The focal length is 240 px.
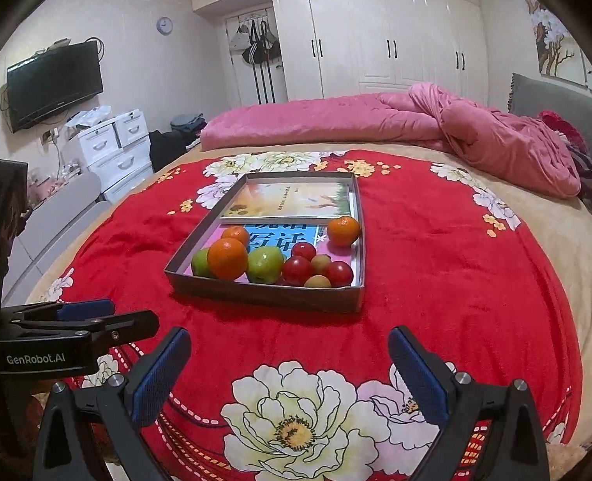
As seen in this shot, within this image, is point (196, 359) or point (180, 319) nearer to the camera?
point (196, 359)

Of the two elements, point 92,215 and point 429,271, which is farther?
point 92,215

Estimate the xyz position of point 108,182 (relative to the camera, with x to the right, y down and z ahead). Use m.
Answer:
(-1.131, -0.381, 1.088)

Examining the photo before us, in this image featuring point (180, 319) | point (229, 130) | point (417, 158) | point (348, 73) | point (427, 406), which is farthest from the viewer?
point (348, 73)

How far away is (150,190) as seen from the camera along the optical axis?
1.837ft

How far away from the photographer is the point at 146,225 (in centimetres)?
40.6

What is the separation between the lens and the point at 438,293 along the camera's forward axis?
223 mm

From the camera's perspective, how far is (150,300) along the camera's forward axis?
0.829ft

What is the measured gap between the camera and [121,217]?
445mm

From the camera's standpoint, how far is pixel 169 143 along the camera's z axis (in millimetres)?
1512

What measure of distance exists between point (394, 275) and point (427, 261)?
0.056 meters

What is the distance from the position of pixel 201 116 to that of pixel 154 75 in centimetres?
72.7

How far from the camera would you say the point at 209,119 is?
8.662 ft

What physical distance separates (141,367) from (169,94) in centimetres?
273.0

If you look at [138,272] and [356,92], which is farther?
[356,92]

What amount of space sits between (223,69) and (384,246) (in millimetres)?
3727

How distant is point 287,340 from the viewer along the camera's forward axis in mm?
209

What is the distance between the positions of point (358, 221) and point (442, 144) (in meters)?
0.640

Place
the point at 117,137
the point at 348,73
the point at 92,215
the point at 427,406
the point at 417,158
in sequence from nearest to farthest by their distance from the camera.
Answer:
1. the point at 427,406
2. the point at 417,158
3. the point at 92,215
4. the point at 117,137
5. the point at 348,73

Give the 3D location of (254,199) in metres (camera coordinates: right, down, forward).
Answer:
(-0.075, -0.073, 0.422)

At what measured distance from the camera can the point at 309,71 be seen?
2178 mm

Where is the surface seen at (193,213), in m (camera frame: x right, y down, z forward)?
(-0.189, -0.052, 0.414)

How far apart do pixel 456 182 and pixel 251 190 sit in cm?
42.7
